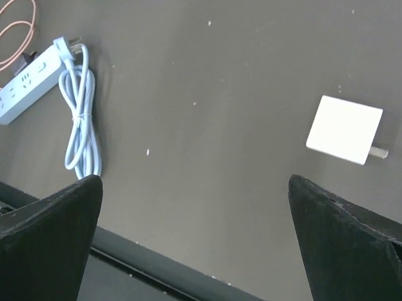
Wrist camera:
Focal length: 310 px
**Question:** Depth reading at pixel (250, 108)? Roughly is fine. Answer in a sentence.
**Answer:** Its depth is about 36 centimetres.

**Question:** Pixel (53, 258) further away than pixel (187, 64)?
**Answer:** no

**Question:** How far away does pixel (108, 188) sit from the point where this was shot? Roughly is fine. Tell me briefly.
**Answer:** Roughly 44 centimetres.

